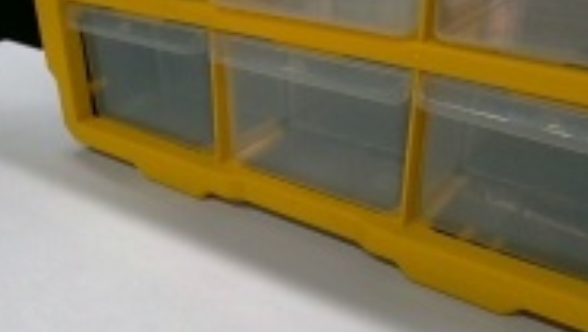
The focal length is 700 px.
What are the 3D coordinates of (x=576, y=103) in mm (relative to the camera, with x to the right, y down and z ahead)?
(109, -24, 279)

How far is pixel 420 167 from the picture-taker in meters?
0.34

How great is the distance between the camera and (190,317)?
32.7 cm

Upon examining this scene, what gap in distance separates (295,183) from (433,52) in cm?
12.0

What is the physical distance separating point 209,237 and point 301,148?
0.07 m

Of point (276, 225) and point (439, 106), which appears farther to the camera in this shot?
point (276, 225)

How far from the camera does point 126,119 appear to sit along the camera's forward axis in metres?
0.46

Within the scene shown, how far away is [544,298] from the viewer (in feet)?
1.02

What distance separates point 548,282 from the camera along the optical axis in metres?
0.31

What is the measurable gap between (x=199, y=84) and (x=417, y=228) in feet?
0.49

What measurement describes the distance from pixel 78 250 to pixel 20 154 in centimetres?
14.1

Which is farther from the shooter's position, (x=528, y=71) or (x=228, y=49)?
(x=228, y=49)

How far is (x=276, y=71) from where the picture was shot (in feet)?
1.16

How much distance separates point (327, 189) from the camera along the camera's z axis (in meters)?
0.38

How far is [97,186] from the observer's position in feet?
1.45

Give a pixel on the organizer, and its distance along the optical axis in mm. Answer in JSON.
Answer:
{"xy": [436, 30], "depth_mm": 307}

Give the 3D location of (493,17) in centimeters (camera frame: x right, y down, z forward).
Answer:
(8.1, -6.0, 29.3)

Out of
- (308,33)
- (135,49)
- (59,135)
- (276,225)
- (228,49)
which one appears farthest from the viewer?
(59,135)
